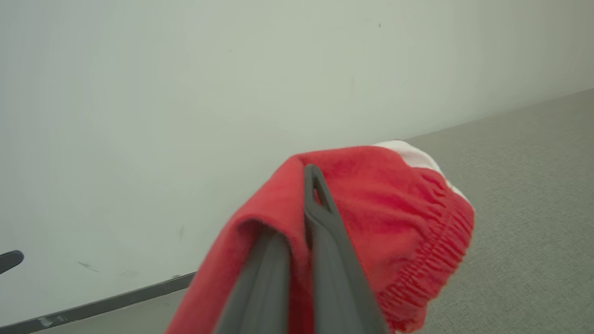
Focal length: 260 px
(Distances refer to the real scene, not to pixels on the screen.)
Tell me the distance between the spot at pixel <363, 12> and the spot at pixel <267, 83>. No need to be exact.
10 in
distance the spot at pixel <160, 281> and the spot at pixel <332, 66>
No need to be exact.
29 in
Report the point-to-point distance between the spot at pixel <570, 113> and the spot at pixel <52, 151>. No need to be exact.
41 in
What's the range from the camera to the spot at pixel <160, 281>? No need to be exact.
29 in
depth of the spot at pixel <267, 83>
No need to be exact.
23 in
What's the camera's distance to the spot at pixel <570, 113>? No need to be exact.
19 in
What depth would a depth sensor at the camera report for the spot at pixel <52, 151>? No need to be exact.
21 in
